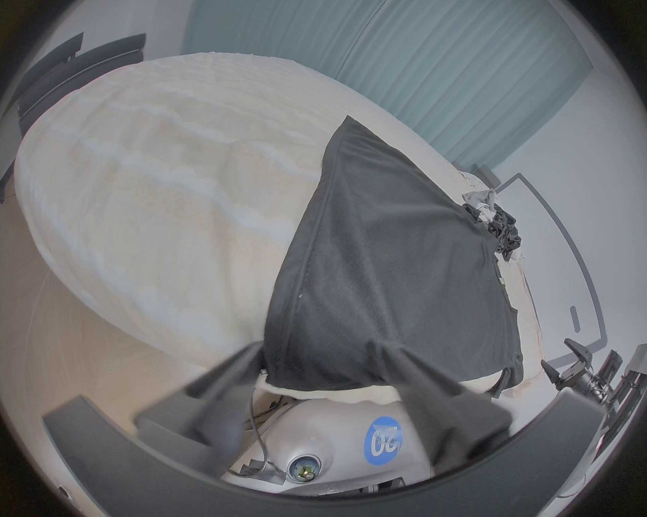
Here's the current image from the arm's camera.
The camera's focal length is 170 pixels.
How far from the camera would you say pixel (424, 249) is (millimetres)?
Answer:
194
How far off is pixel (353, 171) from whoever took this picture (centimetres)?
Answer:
20.1
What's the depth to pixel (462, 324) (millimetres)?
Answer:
173
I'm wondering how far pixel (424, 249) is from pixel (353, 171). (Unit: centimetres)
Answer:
12.8
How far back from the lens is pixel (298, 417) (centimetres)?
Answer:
20.7
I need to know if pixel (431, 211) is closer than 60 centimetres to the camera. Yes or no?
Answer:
yes
